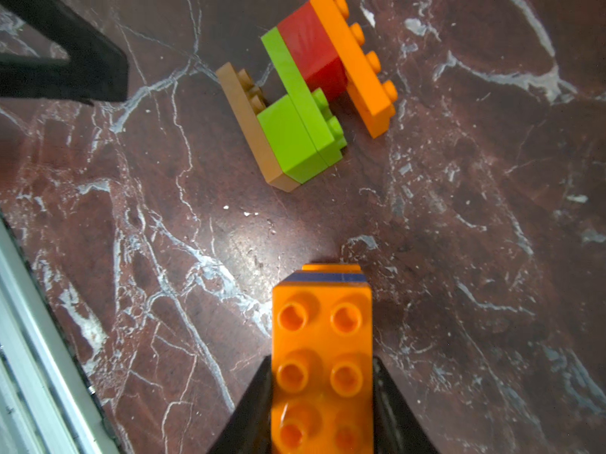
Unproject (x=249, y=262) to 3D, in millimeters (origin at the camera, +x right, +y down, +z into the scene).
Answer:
(-33, 21, 165)

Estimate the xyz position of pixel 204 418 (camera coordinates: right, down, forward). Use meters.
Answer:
(-0.063, 0.116, 0.173)

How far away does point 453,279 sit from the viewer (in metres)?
0.130

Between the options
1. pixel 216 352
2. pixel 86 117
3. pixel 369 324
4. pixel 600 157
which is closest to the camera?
pixel 369 324

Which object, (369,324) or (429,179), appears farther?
(429,179)

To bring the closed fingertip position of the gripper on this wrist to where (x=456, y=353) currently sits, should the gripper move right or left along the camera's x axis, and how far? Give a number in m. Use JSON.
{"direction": "right", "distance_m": 0.074}

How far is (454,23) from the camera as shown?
0.431ft

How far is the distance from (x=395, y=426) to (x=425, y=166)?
0.377 ft

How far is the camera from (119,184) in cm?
19.5

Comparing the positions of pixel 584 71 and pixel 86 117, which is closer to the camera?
pixel 584 71

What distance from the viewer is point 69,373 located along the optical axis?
0.695ft

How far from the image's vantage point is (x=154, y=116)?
0.615 ft

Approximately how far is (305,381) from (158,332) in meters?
0.149

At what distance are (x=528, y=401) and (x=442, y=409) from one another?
0.041 metres

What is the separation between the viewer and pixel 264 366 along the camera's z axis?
0.288 feet

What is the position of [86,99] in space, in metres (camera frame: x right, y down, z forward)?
(-0.074, -0.041, 0.092)

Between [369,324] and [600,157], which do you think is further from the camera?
[600,157]

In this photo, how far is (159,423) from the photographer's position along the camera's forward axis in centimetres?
18.2

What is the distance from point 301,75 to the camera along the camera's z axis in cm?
12.3

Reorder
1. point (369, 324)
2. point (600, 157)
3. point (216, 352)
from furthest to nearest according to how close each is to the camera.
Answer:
point (216, 352) → point (600, 157) → point (369, 324)

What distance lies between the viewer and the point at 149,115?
0.618 ft

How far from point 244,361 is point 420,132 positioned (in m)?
0.165

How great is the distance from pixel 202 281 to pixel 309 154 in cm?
10.9

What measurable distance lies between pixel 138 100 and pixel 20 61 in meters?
0.120

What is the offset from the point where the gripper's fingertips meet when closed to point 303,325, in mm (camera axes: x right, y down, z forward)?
(-7, -22, -18)

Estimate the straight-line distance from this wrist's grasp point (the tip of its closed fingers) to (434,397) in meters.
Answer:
0.081

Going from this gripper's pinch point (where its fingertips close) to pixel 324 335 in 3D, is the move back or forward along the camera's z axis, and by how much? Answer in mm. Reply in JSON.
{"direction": "back", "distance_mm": 17}
